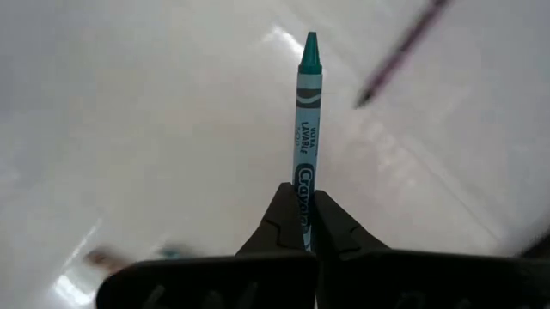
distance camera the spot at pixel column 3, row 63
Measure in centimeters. That's 20.3 centimeters.
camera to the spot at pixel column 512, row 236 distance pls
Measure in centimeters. The spot at pixel column 512, row 236 sits about 19.7 centimeters away.
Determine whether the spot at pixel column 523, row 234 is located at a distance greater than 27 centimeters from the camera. No
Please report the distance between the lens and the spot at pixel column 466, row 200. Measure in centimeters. The spot at pixel column 466, row 200 sits about 19.6 centimeters away.
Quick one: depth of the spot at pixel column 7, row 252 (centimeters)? That's 21.9 centimeters.
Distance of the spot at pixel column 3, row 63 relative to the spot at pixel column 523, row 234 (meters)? Around 0.395 meters.
